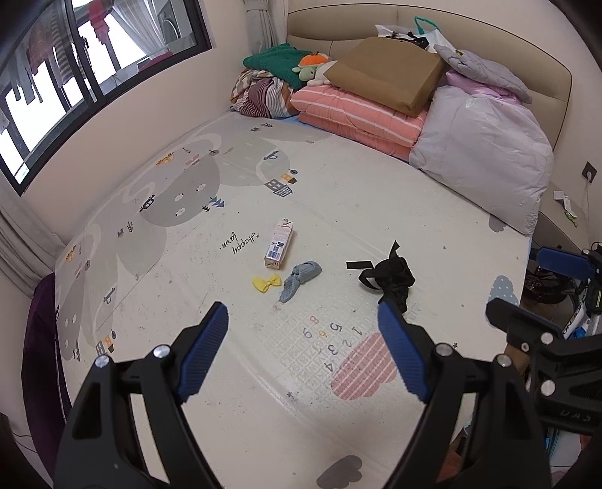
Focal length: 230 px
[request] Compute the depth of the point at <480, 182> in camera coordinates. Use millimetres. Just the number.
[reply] 517
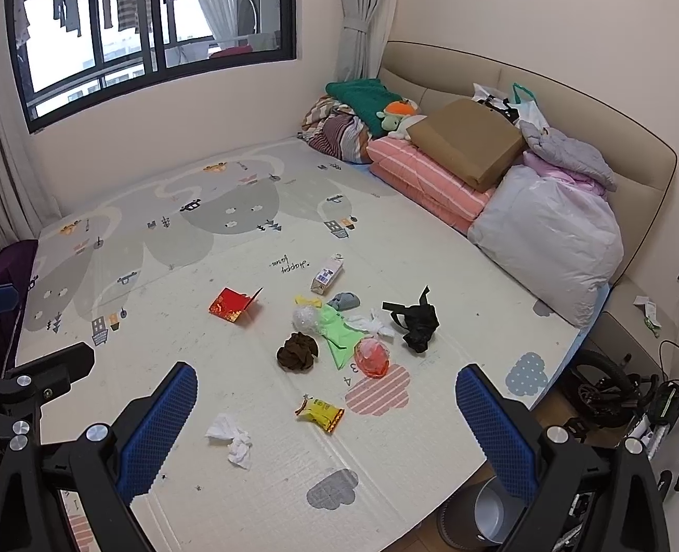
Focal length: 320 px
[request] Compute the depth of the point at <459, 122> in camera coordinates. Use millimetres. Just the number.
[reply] 1059
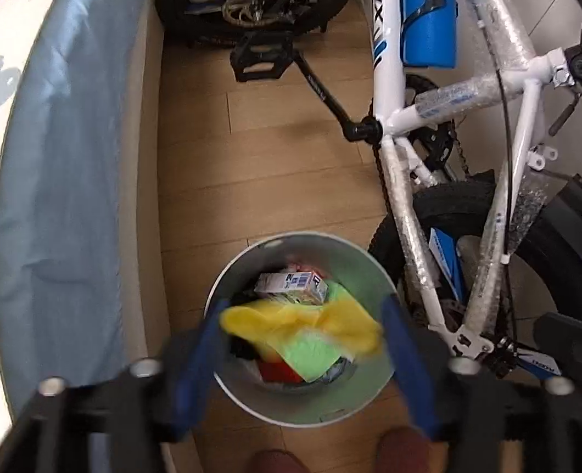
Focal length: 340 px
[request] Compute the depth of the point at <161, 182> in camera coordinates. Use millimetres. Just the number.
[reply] 675
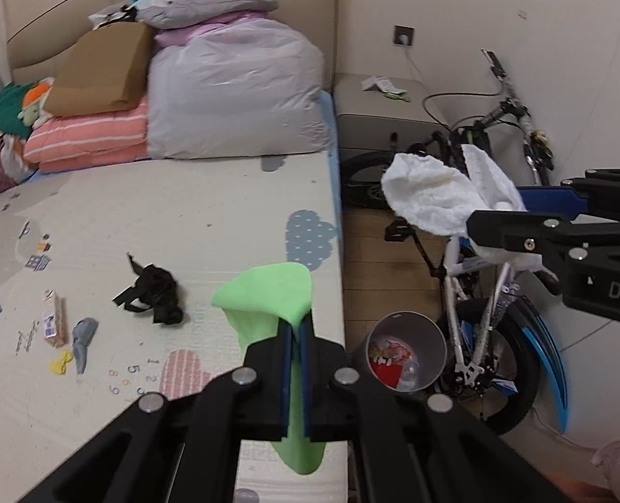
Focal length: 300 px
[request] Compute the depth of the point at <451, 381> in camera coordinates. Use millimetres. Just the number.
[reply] 705
